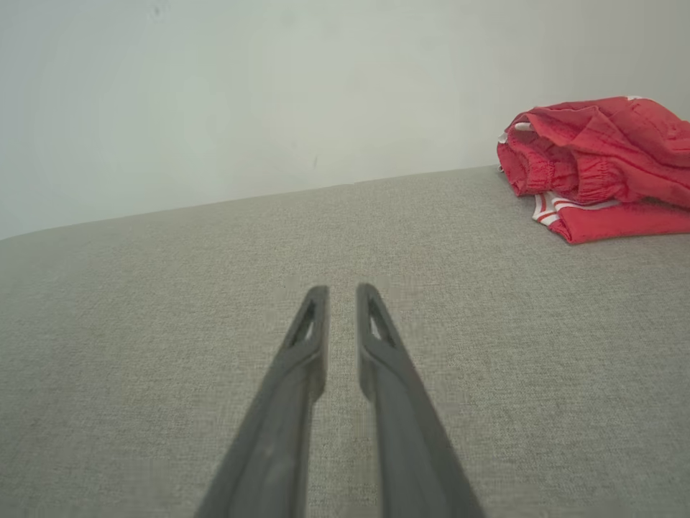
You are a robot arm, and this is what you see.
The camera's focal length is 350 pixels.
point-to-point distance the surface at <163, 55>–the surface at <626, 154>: 25.0 inches
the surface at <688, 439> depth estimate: 5.5 inches
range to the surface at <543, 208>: 11.6 inches
